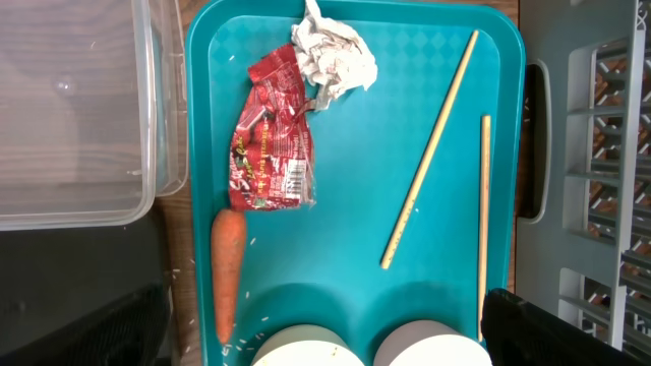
Any idea how wide the carrot is? In m, please. Answer: 0.023 m
which one is more distant the foil ball or the carrot Answer: The carrot
Which is farther away in this picture, the snack wrapper or the tray? Answer: The tray
